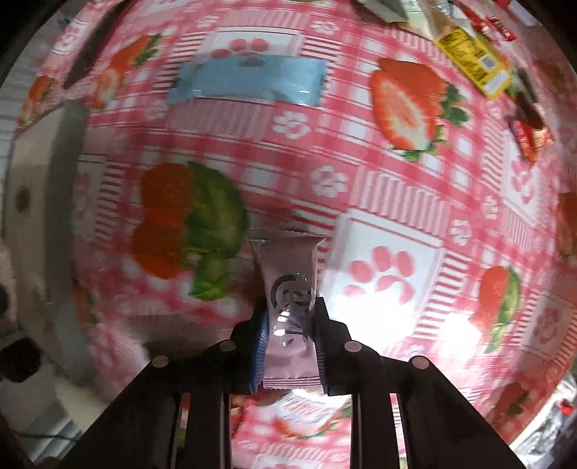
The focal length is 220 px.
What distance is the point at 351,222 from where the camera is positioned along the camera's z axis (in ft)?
0.472

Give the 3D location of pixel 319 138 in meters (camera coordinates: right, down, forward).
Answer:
(0.020, -0.073, 0.138)

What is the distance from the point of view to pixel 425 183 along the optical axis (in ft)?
0.448

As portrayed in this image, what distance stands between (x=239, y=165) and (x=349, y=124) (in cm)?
8.2

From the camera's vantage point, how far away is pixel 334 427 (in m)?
0.168

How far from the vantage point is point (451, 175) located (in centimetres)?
13.4

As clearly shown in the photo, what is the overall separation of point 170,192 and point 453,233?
0.219 metres

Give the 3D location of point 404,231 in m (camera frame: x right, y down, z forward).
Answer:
(0.081, -0.011, 0.142)

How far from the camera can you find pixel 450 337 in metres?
0.149

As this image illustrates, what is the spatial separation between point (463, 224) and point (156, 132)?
259 mm

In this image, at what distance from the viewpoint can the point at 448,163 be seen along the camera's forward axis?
0.133 meters

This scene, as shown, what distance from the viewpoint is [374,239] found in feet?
0.473

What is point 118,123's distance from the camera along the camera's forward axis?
0.140 meters

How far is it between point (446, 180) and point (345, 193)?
0.277 feet

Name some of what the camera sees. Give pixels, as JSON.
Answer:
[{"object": "pink packet", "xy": [289, 310]}]
